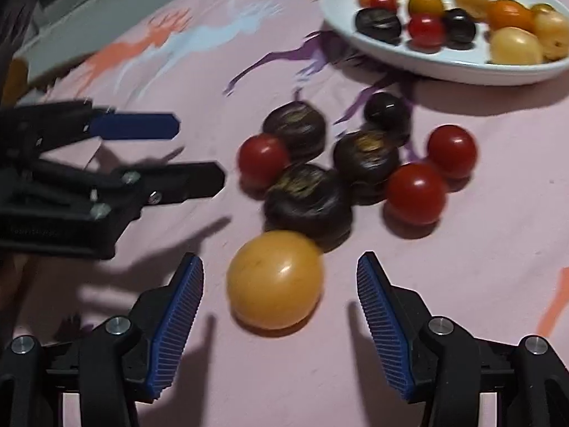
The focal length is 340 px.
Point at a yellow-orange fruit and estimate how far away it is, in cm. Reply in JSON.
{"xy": [275, 279], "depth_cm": 12.9}
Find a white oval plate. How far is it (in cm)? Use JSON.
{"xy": [456, 69], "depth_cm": 19.0}
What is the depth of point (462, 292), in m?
0.131
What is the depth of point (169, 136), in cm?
22.3
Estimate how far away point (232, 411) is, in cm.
11.6
